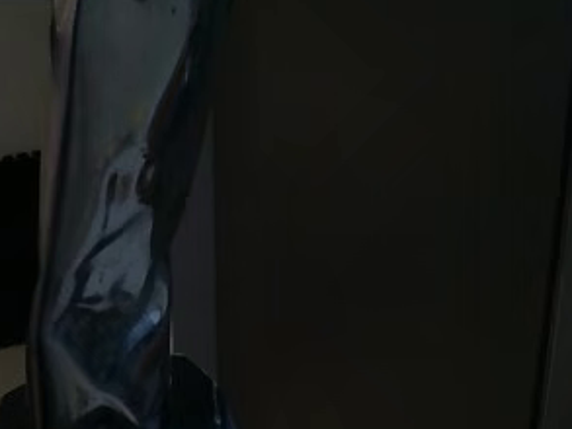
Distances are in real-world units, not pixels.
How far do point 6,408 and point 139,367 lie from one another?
21 mm

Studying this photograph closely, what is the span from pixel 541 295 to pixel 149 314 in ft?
1.987

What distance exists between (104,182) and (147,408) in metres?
0.021

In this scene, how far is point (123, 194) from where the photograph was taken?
0.226ft

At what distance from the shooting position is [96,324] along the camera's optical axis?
6.7 centimetres

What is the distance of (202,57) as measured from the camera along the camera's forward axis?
7.3 centimetres

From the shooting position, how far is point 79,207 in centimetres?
6.8

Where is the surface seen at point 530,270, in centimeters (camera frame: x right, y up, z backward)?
(19.0, -4.5, -63.8)

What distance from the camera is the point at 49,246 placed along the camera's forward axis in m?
0.068

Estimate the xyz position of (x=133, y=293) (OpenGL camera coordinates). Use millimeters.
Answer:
(-13, -7, -68)

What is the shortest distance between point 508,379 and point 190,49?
2.109 ft

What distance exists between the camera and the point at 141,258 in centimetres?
6.9

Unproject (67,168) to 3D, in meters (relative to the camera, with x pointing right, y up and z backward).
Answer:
(-0.019, 0.004, -0.068)

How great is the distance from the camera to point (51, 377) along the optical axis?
6.7cm

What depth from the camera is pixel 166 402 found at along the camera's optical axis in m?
0.073

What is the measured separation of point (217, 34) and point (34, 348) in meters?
0.033

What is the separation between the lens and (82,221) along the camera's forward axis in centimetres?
6.8
